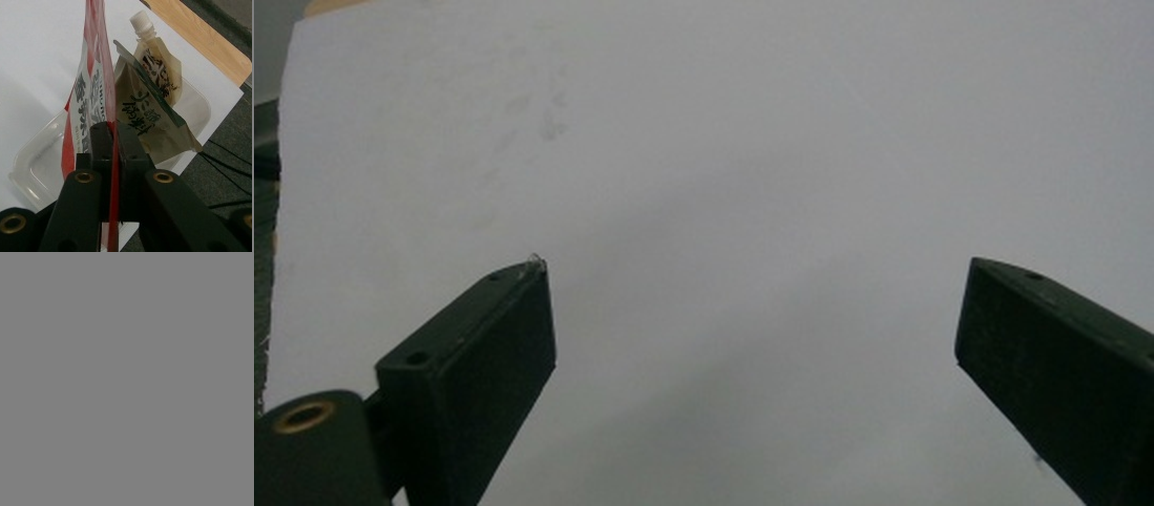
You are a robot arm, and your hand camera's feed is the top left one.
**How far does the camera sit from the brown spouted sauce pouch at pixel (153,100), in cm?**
25.3 centimeters

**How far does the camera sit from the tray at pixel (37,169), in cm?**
31.0 centimeters

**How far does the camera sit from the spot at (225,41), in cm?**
49.7 centimeters

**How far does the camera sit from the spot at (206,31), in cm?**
49.0 centimeters

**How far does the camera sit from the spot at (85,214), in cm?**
5.7 centimeters

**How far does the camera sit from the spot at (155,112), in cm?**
26.0 centimeters

